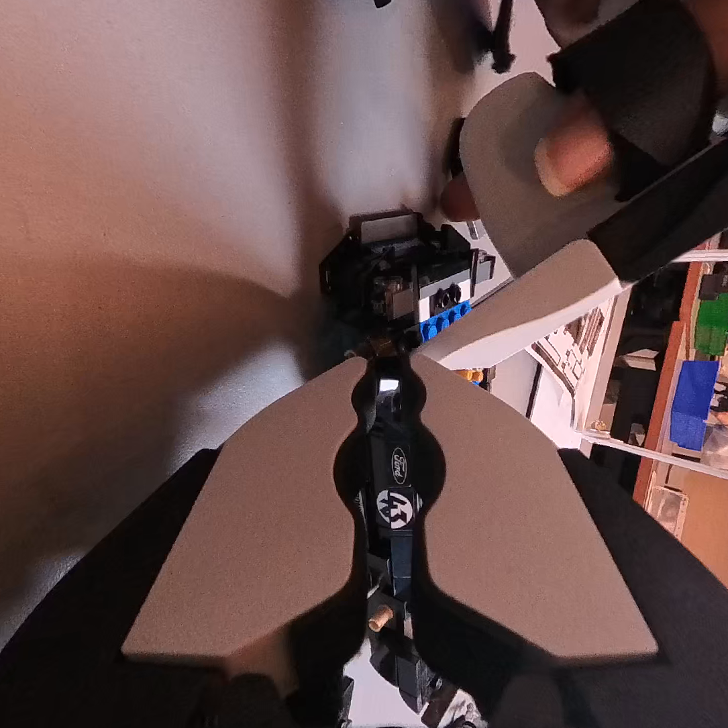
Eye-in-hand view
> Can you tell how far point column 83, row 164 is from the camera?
3.8 inches.
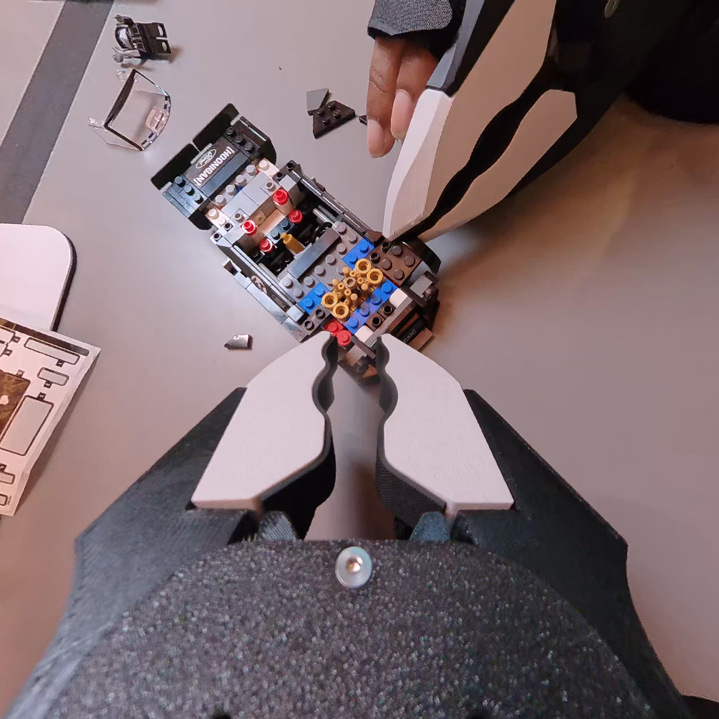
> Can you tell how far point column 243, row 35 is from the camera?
8.8 inches.
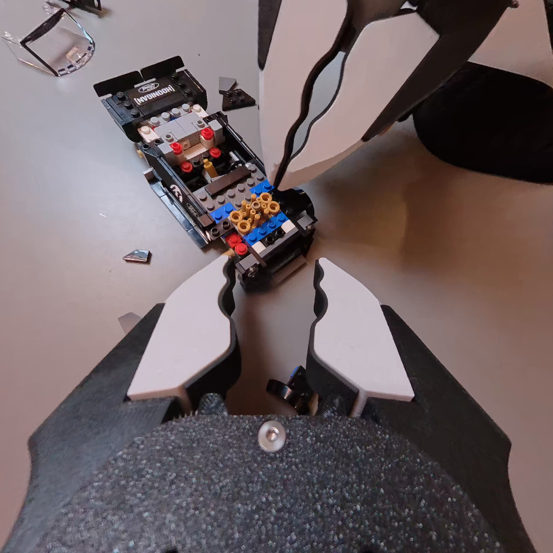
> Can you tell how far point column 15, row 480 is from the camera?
4.5 inches.
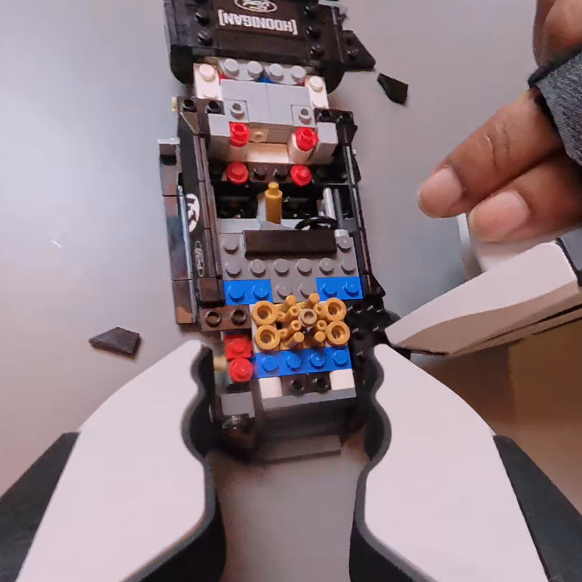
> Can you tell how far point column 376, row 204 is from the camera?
8.0 inches.
